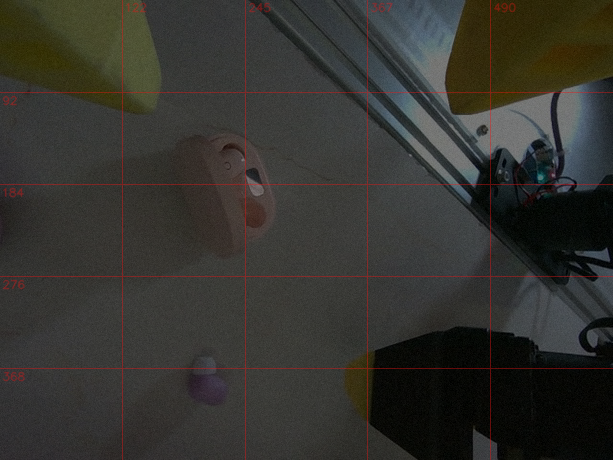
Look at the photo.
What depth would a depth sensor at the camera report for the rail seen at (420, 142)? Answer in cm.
32.0 centimeters

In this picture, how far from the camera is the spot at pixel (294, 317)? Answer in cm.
24.2 centimeters

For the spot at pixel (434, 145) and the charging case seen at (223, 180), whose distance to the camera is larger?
the spot at pixel (434, 145)

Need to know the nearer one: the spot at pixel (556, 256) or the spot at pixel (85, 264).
the spot at pixel (85, 264)

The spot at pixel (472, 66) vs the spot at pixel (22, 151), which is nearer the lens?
the spot at pixel (472, 66)

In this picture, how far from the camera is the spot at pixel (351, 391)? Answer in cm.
20.9 centimeters

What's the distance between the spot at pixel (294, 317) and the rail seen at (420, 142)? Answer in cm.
18.5 centimeters

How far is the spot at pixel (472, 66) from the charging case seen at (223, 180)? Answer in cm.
10.8 centimeters

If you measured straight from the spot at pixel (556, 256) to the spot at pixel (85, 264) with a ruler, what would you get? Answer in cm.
47.1 centimeters

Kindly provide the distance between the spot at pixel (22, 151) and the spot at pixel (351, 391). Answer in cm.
20.0 centimeters

